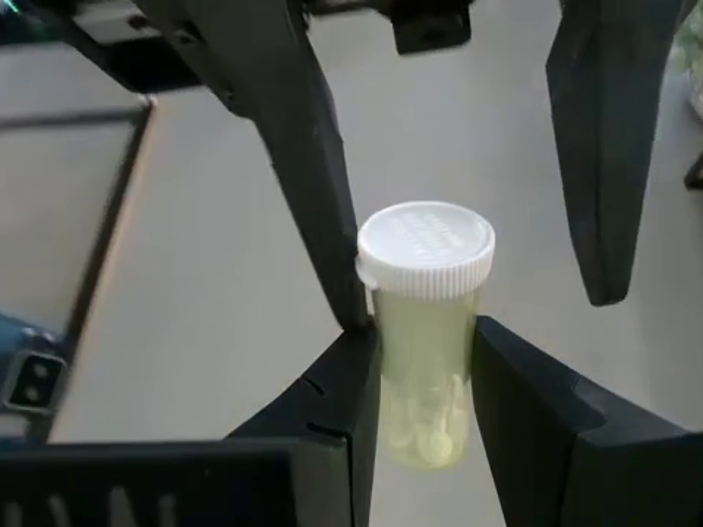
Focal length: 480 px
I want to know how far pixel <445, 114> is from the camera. In camera coordinates, pixel <445, 114> has a depth of 453 millimeters.
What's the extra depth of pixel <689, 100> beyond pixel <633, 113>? Subtracting the depth of pixel <633, 113> from that of pixel <689, 100> gives 314 millimeters.
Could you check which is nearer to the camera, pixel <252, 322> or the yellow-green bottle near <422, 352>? Between the yellow-green bottle near <422, 352> and pixel <252, 322>, the nearer to the camera turns out to be the yellow-green bottle near <422, 352>.
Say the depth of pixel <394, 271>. The depth of pixel <394, 271> is 85 millimeters.
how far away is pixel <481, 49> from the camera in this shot From the lens, pixel <481, 49> is about 476 millimeters away.
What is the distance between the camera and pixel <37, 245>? The z-distance from the camera to pixel <37, 245> is 500 millimeters.
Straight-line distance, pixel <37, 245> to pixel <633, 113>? The actual distance between pixel <37, 245> and pixel <633, 113> is close to 557 millimeters.
